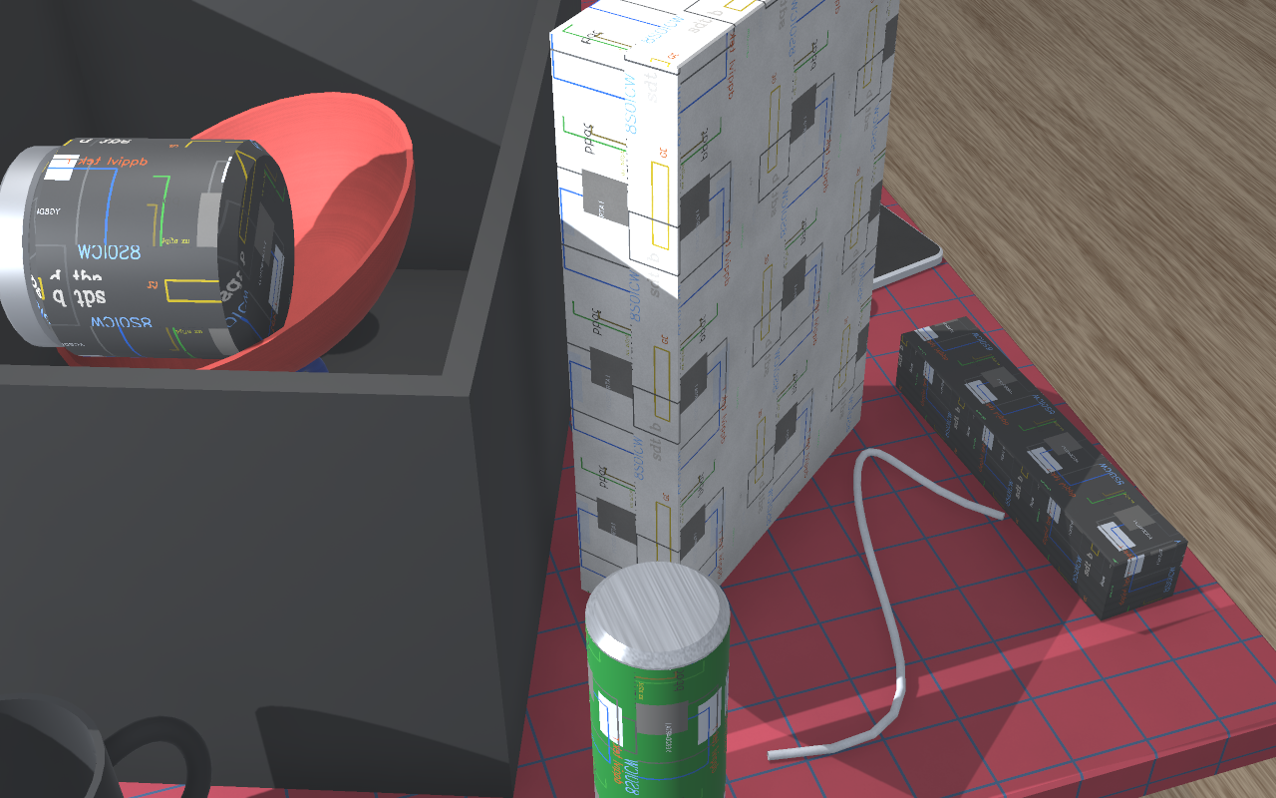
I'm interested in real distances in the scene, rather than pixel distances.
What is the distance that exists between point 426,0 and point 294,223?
0.18 metres

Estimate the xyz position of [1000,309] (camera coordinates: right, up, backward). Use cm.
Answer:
(45.9, 11.3, -198.1)

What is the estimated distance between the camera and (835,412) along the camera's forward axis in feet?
2.68

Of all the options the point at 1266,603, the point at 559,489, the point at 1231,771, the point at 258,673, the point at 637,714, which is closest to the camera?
the point at 637,714

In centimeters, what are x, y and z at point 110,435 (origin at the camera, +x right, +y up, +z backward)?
(-18.5, -1.3, -54.8)

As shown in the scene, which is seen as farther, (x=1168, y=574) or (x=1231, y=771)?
(x=1231, y=771)

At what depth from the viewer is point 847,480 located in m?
0.82

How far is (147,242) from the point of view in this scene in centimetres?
59.7

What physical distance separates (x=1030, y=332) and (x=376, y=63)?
124.0 cm

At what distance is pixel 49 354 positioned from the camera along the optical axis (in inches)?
34.08

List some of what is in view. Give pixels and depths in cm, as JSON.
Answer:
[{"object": "box", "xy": [714, 260], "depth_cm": 63.0}]

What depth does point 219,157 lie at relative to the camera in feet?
2.00

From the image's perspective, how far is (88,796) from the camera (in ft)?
1.79

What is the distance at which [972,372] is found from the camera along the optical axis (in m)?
0.83

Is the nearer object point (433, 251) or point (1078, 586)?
point (1078, 586)

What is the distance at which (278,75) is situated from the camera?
0.89 metres

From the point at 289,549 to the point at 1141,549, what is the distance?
0.39 m

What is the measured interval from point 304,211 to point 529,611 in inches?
8.73
